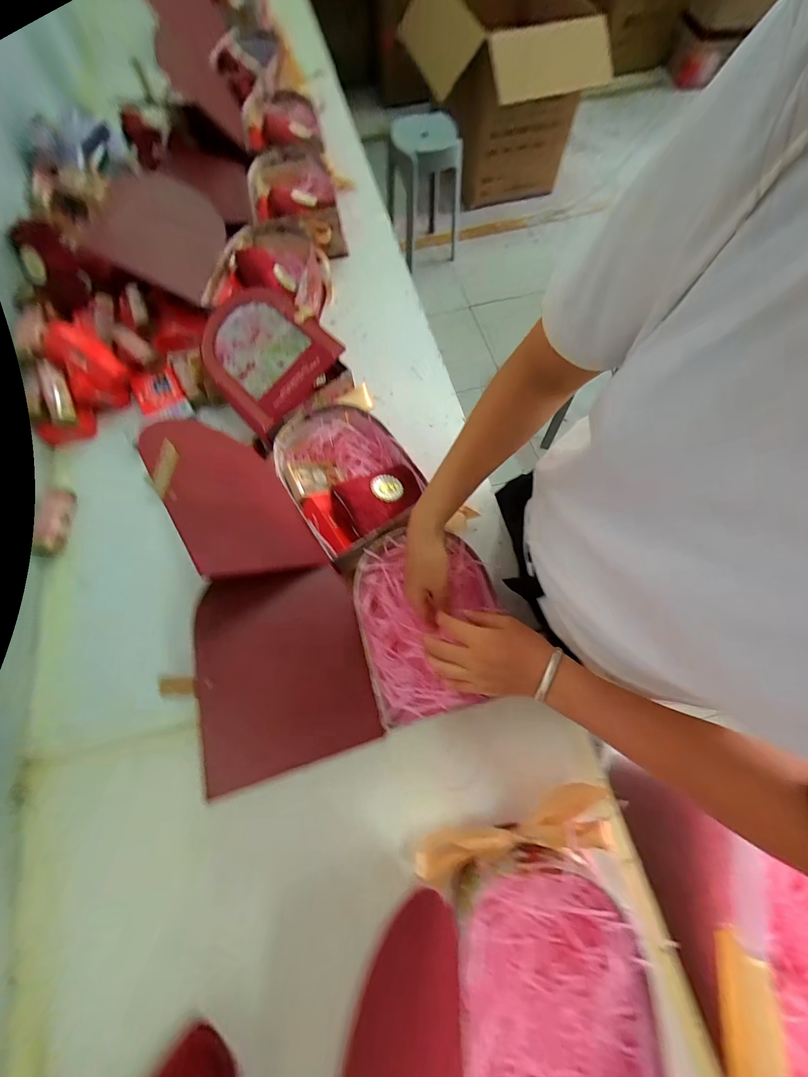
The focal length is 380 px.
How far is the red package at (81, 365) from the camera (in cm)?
61.7
